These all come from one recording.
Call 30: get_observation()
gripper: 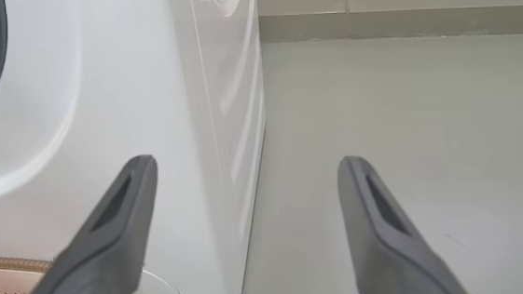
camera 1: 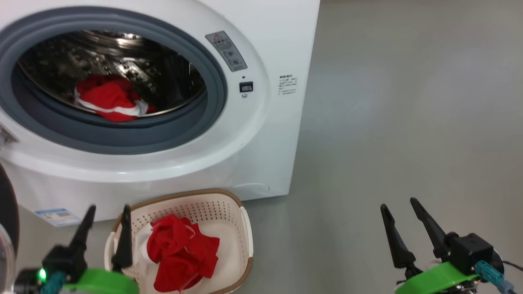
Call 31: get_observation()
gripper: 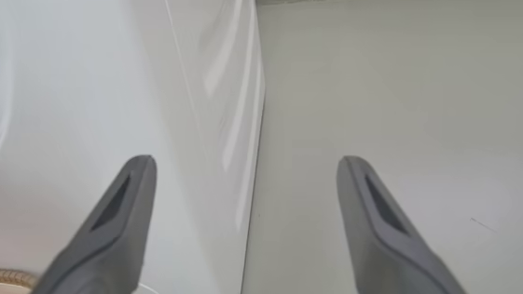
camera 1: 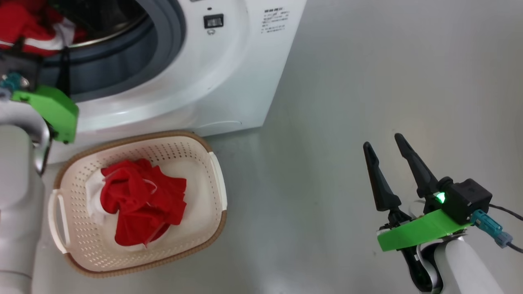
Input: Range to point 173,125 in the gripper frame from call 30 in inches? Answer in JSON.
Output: {"value_in": 14.4}
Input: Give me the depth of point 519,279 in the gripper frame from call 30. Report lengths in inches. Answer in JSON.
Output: {"value_in": 24.3}
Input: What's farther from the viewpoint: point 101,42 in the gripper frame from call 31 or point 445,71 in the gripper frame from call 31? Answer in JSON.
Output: {"value": "point 445,71 in the gripper frame from call 31"}
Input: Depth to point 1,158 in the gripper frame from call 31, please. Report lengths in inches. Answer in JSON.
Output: {"value_in": 12.7}
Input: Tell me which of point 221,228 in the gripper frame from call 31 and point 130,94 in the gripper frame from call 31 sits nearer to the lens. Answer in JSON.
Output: {"value": "point 130,94 in the gripper frame from call 31"}
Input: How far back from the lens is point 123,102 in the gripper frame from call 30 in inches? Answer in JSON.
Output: {"value_in": 14.0}
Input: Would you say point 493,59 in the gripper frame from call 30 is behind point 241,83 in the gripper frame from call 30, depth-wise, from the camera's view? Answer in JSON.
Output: {"value": true}
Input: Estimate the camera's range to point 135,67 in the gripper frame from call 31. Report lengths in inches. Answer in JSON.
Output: {"value_in": 10.2}
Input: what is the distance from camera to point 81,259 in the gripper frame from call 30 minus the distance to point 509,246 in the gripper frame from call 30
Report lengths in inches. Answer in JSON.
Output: {"value_in": -22.9}
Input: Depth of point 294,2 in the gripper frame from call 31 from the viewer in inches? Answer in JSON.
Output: {"value_in": 43.8}
